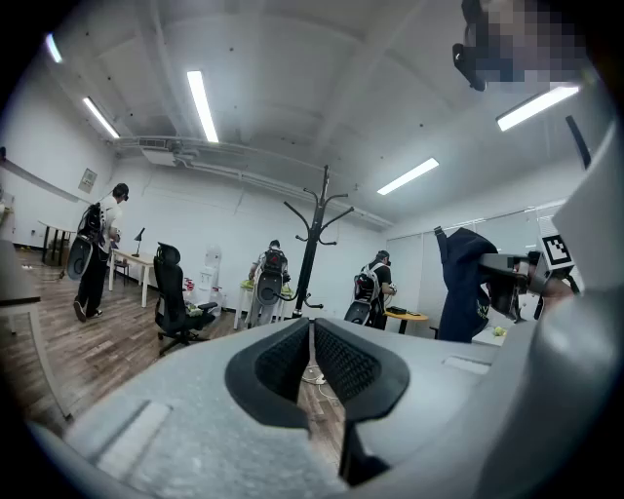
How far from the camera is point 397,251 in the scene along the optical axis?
3.45 meters

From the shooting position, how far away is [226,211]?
3.03m

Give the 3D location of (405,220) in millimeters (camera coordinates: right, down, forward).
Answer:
(2446, -695, 3468)

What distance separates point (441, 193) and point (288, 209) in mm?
3592

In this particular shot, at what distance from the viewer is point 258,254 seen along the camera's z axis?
3.12 m

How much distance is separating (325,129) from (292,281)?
10.821 feet

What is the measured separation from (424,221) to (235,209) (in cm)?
435.8

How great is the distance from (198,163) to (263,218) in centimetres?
192.3

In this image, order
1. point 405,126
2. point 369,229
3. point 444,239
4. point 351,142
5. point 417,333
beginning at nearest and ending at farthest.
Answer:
point 444,239
point 405,126
point 417,333
point 351,142
point 369,229

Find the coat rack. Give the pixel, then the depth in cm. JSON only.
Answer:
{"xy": [314, 239], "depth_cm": 76.9}

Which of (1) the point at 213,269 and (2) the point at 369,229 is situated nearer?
(1) the point at 213,269

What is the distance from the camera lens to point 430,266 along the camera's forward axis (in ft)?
8.24

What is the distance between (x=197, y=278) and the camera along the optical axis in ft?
8.72

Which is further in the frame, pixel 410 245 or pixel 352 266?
pixel 352 266

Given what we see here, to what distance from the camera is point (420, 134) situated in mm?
1959

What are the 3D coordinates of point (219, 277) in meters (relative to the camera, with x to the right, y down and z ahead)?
(-1.955, 0.643, 2.813)

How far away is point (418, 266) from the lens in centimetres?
277.8

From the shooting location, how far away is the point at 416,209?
3.17 m

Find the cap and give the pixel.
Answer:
(465, 284)
